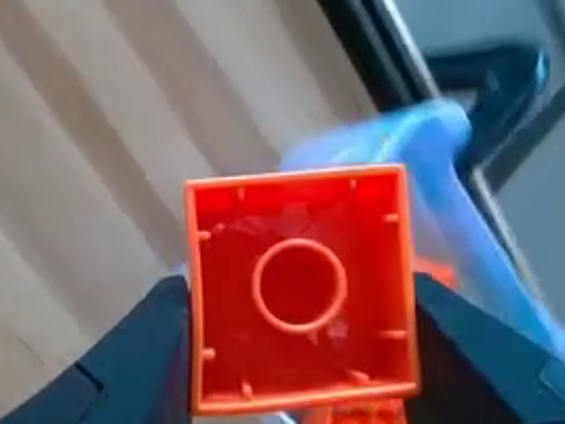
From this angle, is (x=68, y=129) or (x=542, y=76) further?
(x=542, y=76)

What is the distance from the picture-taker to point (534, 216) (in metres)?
1.706

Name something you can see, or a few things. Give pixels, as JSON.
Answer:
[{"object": "clear tray", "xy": [450, 199]}]

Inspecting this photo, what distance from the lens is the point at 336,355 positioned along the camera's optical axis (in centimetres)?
9.6

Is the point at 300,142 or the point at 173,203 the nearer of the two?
the point at 173,203

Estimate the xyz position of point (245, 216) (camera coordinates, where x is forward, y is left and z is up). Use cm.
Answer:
(9.6, 0.5, -0.1)

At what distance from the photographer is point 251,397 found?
0.092 metres

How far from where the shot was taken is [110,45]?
0.280 m

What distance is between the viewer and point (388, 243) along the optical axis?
0.319 ft

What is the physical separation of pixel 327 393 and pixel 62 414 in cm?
4.1

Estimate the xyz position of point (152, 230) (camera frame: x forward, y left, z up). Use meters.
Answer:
(0.297, 0.057, -0.008)

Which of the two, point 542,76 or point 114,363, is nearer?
point 114,363

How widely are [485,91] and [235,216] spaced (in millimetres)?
328

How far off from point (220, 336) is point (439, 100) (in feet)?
1.016

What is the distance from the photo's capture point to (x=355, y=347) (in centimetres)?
9.6

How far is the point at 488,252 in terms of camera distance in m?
0.338

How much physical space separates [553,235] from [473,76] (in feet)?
4.815

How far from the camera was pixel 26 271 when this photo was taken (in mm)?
265
